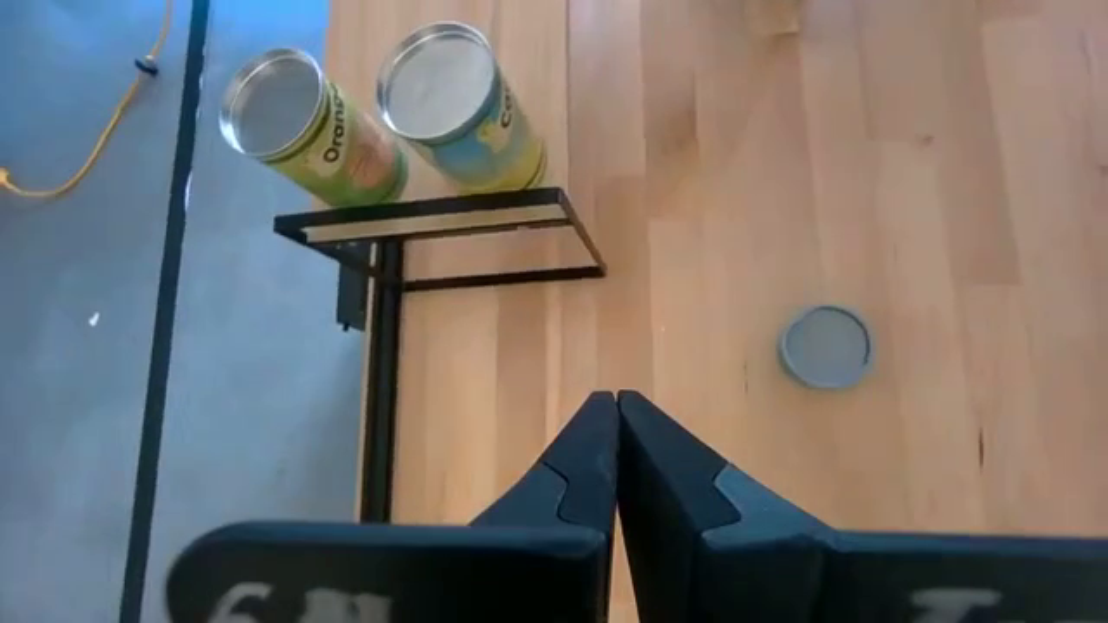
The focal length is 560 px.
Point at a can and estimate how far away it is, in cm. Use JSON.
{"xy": [295, 123], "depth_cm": 31.5}
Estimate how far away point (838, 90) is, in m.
0.49
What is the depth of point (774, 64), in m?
0.51
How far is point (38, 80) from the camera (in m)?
2.02
